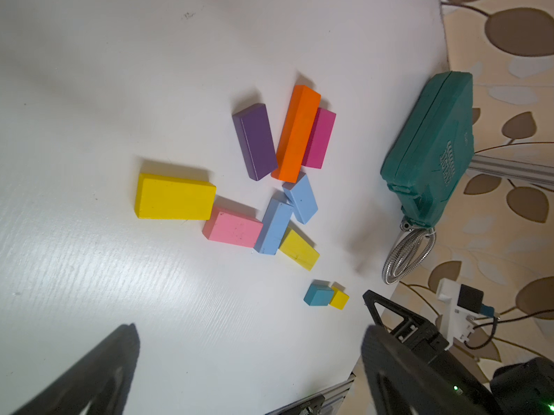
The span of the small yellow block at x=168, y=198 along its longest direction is 6.0 centimetres.
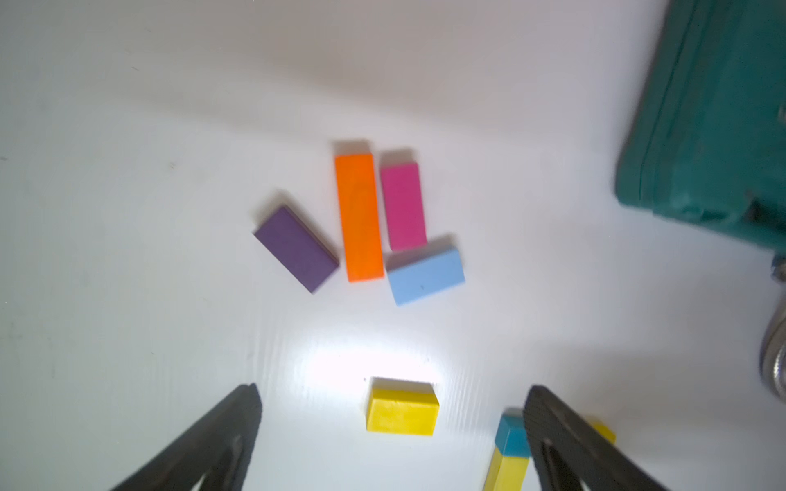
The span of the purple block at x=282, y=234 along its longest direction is 5.8 centimetres.
